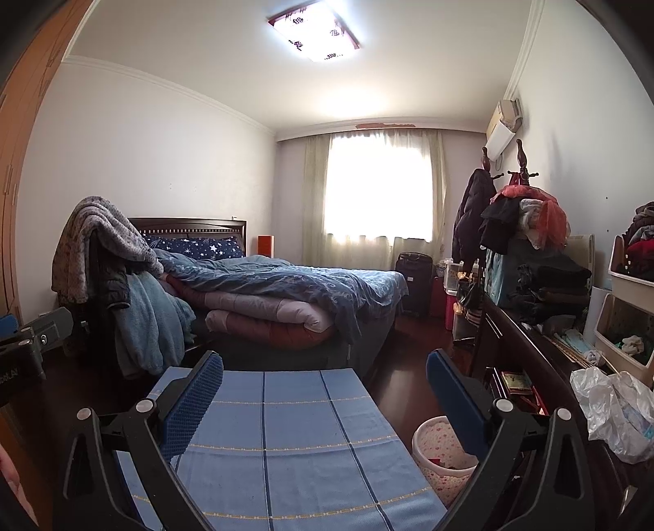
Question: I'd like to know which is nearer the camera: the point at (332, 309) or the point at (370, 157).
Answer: point at (332, 309)

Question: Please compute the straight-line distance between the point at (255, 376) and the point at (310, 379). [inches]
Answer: 6.2

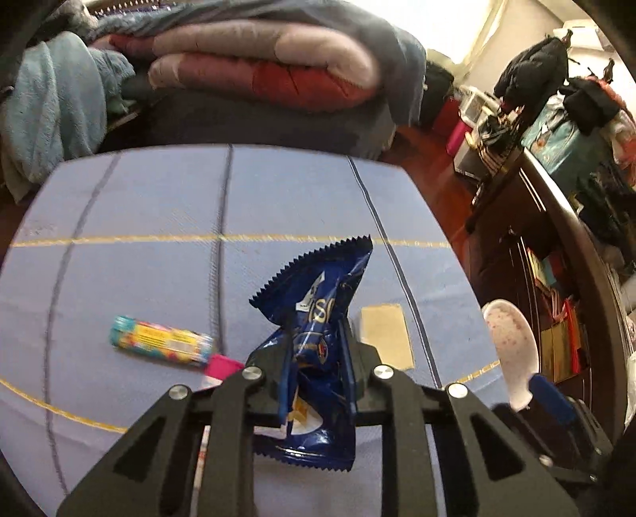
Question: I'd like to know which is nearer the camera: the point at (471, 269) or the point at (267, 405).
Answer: point at (267, 405)

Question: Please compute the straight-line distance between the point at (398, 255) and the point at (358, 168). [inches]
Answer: 5.8

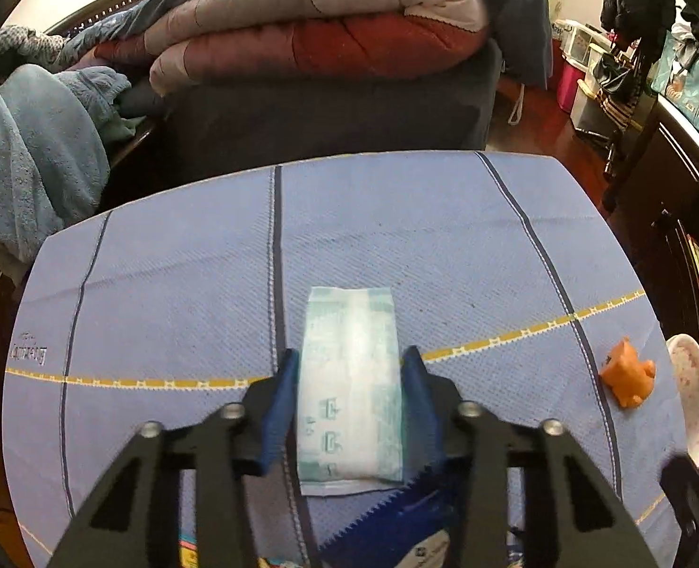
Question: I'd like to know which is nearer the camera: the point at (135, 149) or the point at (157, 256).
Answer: point at (157, 256)

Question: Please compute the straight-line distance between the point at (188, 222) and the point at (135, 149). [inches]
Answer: 17.0

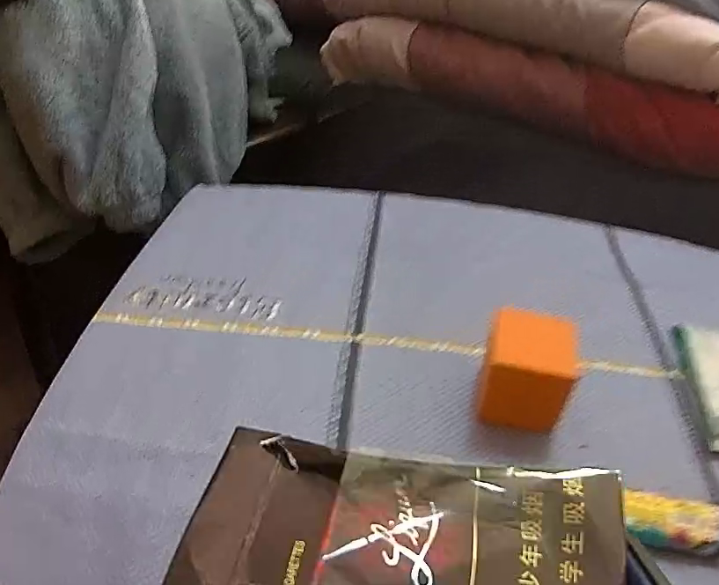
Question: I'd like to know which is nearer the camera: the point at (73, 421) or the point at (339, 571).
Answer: point at (339, 571)

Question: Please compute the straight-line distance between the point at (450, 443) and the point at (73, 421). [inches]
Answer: 6.6

